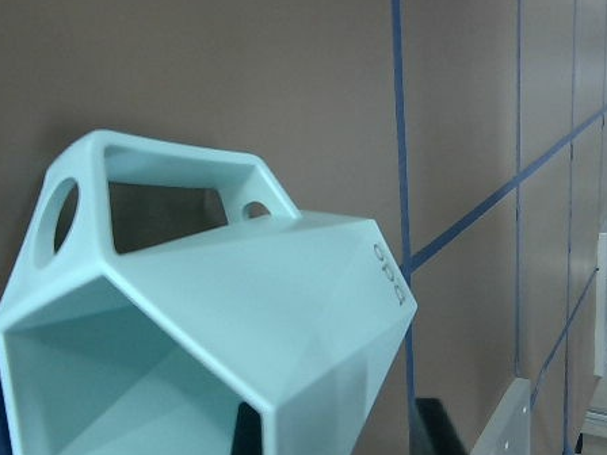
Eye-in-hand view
> The surface at (271, 58) and the surface at (122, 115): which one is nearer to the camera?
The surface at (122, 115).
> Guess how far the surface at (557, 144) is from the lens. Answer in metres.
0.691 metres.
> Is the surface at (347, 420) less than 0.08 metres away from where the picture was taken?
No.
> What's the camera's distance to the surface at (417, 22), in metres?
0.351 metres.
> I wonder if the surface at (75, 129) is further away from the camera than the surface at (592, 42).
No.
